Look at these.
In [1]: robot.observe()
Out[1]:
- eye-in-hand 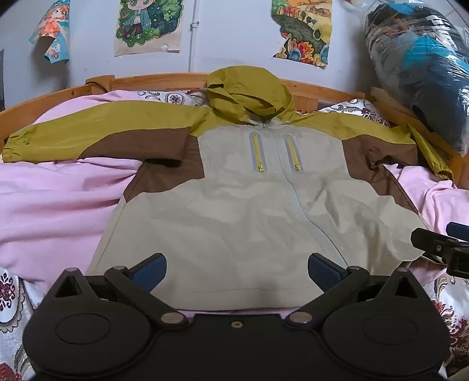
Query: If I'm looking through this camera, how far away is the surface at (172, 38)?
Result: About 60.9cm.
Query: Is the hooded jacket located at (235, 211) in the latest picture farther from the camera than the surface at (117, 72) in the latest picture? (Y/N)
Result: N.
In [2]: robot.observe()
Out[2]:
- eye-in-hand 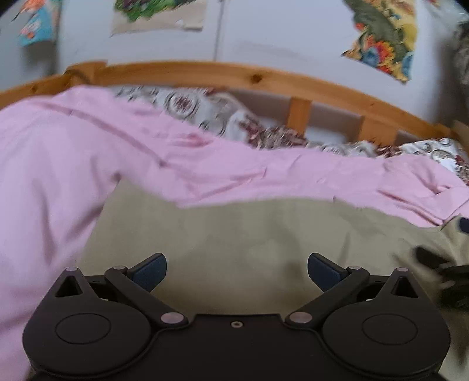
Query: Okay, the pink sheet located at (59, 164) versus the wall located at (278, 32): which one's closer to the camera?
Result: The pink sheet.
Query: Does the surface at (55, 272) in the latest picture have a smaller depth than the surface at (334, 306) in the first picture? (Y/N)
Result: N.
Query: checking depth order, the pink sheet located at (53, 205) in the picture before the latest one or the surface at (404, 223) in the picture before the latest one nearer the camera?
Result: The pink sheet located at (53, 205) in the picture before the latest one.
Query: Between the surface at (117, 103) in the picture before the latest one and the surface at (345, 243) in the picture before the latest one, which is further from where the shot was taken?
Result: The surface at (117, 103) in the picture before the latest one.
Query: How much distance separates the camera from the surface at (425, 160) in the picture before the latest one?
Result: About 45.5cm.
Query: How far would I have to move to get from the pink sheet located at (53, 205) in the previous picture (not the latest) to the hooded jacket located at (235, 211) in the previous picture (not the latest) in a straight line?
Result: About 25.6cm.
